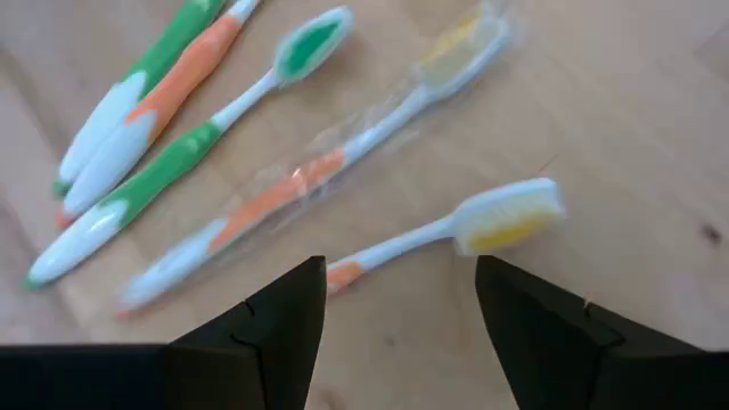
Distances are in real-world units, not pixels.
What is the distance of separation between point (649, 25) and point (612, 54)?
13mm

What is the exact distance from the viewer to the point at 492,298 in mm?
95

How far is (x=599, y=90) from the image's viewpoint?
113 millimetres

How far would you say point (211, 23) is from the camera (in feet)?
0.487

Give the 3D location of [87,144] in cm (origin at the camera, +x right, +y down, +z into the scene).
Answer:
(-11.7, -2.6, 15.3)

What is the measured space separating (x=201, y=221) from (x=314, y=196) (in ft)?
0.163

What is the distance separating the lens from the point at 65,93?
0.171 m

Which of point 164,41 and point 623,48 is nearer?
point 623,48

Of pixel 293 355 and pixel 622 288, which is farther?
pixel 622 288

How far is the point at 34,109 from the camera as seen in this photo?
17.6 centimetres

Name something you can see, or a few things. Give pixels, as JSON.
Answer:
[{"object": "clear wrapper", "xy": [341, 165]}]

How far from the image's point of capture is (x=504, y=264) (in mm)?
97

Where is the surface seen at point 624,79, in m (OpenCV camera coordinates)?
(0.079, -0.039, 0.111)

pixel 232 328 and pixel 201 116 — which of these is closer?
pixel 232 328

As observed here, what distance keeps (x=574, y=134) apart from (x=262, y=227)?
0.365 ft

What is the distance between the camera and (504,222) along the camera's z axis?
106 millimetres

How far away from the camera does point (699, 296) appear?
0.104m

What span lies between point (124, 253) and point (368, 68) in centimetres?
12.8
